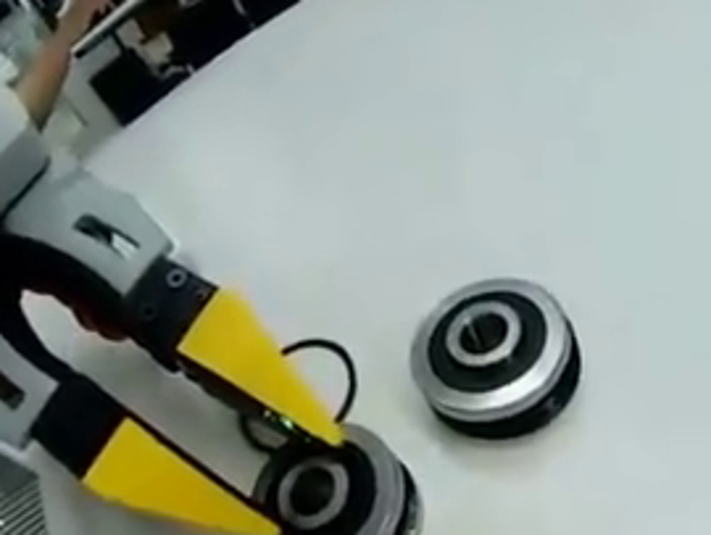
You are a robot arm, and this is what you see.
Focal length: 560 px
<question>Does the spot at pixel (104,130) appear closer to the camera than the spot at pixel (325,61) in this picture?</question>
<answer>no</answer>
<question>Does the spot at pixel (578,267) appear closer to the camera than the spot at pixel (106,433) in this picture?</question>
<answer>no</answer>
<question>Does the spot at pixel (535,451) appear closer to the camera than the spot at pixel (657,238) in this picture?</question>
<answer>yes</answer>
